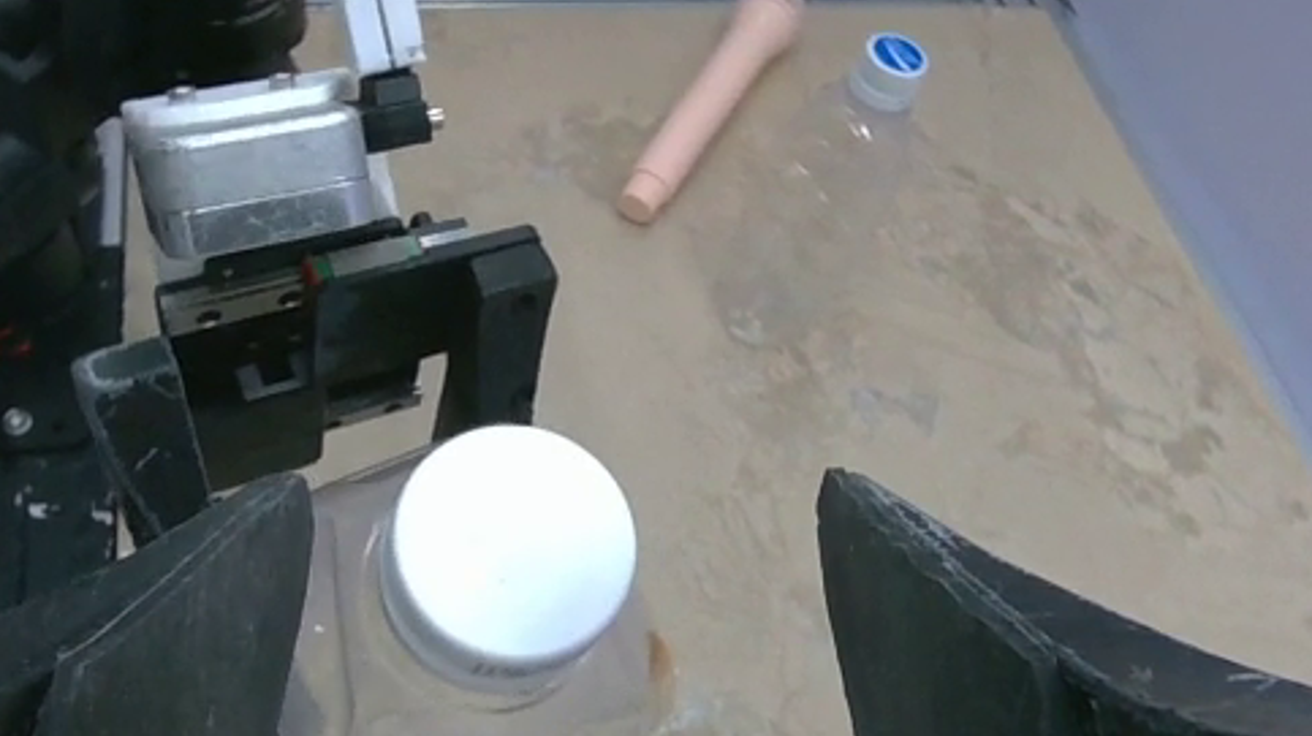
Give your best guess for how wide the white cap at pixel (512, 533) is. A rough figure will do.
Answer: A gripper closing on the white cap at pixel (512, 533) needs an opening of about 4 cm.
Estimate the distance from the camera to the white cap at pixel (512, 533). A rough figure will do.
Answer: The white cap at pixel (512, 533) has a depth from the camera of 16 cm.
